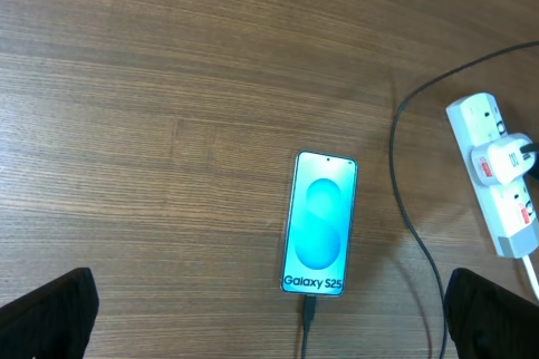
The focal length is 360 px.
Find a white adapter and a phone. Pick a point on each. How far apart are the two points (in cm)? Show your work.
White adapter: at (496, 162), depth ≈ 40.1 cm
Phone: at (325, 173), depth ≈ 38.7 cm
Offset in the image plane ≈ 19.4 cm
Depth offset = 40.1 - 38.7 = 1.4 cm
Straight-line distance = sqrt(offset in the image plane^2 + depth offset^2) = sqrt(19.4^2 + 1.4^2) = 19.5 cm
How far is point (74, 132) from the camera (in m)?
0.326
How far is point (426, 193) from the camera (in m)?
0.435
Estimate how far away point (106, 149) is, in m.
0.333
